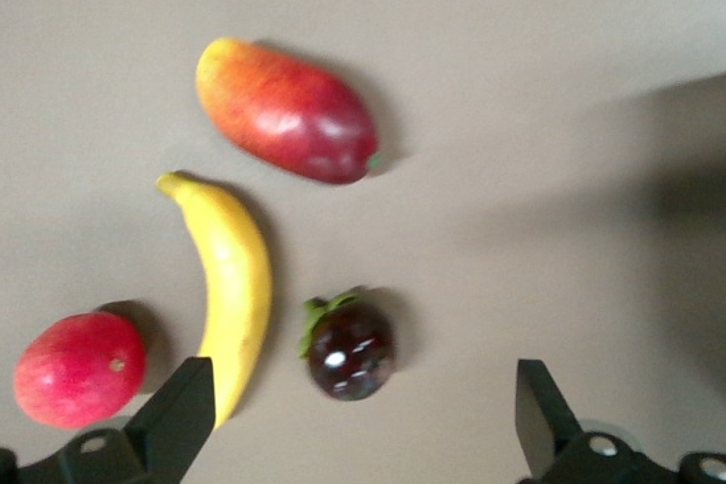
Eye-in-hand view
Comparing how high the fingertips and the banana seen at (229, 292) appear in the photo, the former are lower.
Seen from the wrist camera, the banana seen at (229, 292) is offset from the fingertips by 9.8 centimeters left.
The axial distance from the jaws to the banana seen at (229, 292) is 16.4 centimeters.
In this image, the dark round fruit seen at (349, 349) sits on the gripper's left.
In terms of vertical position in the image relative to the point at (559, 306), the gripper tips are further down.
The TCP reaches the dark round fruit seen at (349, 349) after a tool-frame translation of 1.8 centimeters left, 4.4 centimeters down and 13.9 centimeters forward.
